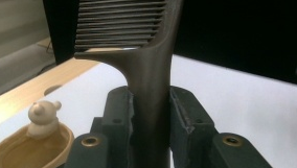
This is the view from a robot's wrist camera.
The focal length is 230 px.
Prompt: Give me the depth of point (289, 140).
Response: 345 mm or so.

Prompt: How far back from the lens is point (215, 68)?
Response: Depth: 517 mm.

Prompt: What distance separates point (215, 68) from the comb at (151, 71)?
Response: Just about 457 mm.

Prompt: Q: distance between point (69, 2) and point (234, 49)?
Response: They're about 938 mm apart.

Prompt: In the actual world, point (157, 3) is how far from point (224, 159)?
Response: Around 59 mm, point to point.

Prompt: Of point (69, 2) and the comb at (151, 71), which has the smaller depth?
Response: the comb at (151, 71)

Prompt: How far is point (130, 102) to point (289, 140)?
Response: Close to 339 mm.

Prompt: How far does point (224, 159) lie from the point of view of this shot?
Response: About 64 mm from the camera.

